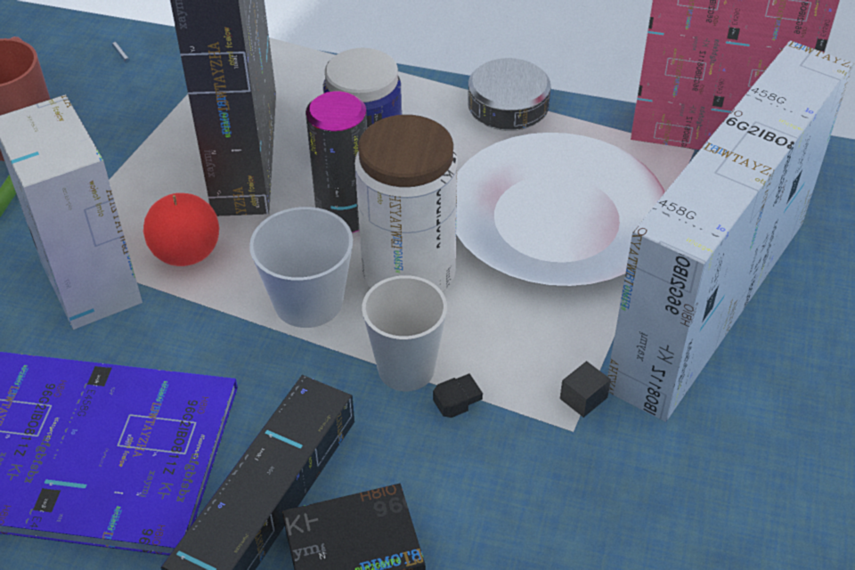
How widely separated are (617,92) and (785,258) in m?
1.258

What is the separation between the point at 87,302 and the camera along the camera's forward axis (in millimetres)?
1018

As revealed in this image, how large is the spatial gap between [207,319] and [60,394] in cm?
14.3

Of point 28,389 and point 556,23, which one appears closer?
point 28,389

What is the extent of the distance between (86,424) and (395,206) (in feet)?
1.000

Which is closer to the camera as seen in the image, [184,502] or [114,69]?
[184,502]

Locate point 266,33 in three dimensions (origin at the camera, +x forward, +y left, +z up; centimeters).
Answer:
(117.6, 16.1, 25.2)

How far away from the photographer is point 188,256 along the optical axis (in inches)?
41.35

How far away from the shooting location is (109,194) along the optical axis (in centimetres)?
95.3

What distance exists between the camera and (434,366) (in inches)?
38.53

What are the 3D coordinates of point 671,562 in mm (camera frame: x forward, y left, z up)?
(874, -182, -206)

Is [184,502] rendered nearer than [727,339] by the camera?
Yes

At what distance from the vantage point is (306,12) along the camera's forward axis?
2.482m

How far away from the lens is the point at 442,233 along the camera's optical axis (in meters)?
0.997

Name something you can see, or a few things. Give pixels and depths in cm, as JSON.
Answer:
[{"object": "block", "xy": [584, 388], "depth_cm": 95.2}, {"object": "can", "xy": [336, 152], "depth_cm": 103.0}]

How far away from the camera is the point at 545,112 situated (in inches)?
47.88

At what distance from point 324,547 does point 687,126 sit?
0.578m

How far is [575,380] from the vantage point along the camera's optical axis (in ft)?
3.143
